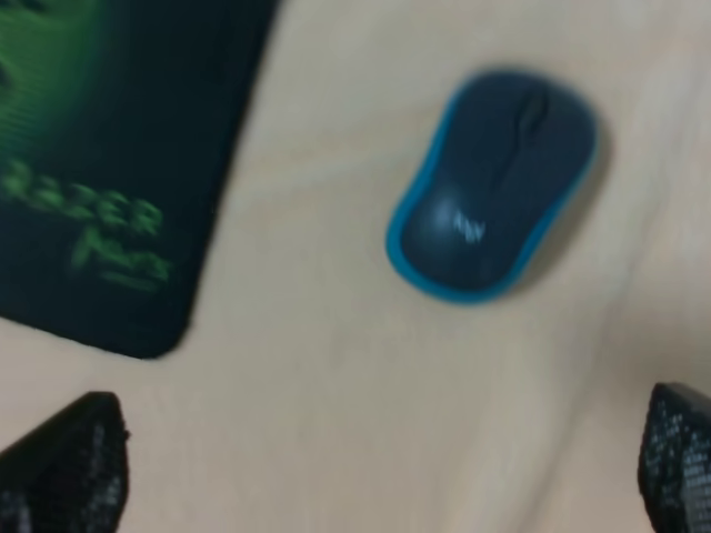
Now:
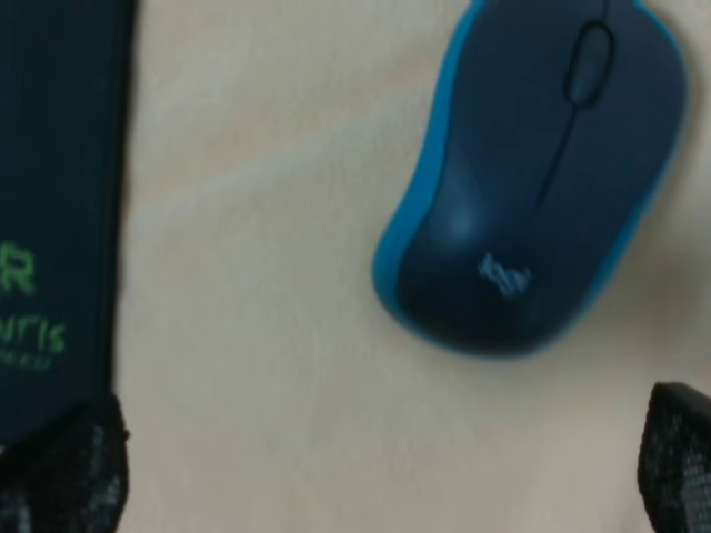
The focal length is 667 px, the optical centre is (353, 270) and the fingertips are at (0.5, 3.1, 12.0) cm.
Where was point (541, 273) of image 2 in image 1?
[492, 231]
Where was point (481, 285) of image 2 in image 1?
[454, 233]
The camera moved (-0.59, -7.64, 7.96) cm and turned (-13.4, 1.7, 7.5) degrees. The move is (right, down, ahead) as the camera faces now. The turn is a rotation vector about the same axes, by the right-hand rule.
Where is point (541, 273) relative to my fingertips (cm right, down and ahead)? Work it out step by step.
In image 1: (492, 231)
Lens distortion: small
Corrected for the turn = (492, 231) rotated by (13.4, -1.7, -7.5) degrees = (460, 53)
Parallax in y = 53 − 273 = -220 px
Pixels from centre = 53 − 270 = -217 px
Depth = (focal length × move down − pixels from centre × move ahead) / parallax = (667 × (-7.64) − (-217) × 7.96) / (-220) = (-5095.88 − (-1727.32)) / (-220) = -3368.56 / (-220) = 15.3 cm
Right of the camera = (x − centre x) × depth / focal length = (541 − 353) × 15.3 / 667 = 4.3 cm
Down from the camera = (y − centre y) × depth / focal length = (273 − 270) × 15.3 / 667 = 0.1 cm
Offset = (right, down, depth) − fingertips = (4.3, 0.1, 15.3) − (0.5, 3.1, 12.0) = (3.8, -3.0, 3.3) cm
Between the fingers? no
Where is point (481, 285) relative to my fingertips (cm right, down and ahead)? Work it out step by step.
In image 1: (454, 233)
Lens distortion: small
Corrected for the turn = (454, 233) rotated by (13.4, -1.7, -7.5) degrees = (421, 60)
Parallax in y = 60 − 285 = -225 px
Pixels from centre = 60 − 270 = -210 px
Depth = (focal length × move down − pixels from centre × move ahead) / parallax = (667 × (-7.64) − (-210) × 7.96) / (-225) = (-5095.88 − (-1671.6)) / (-225) = -3424.28 / (-225) = 15.2 cm
Right of the camera = (x − centre x) × depth / focal length = (481 − 353) × 15.2 / 667 = 2.9 cm
Down from the camera = (y − centre y) × depth / focal length = (285 − 270) × 15.2 / 667 = 0.3 cm
Offset = (right, down, depth) − fingertips = (2.9, 0.3, 15.2) − (0.5, 3.1, 12.0) = (2.4, -2.8, 3.2) cm
Between the fingers? no
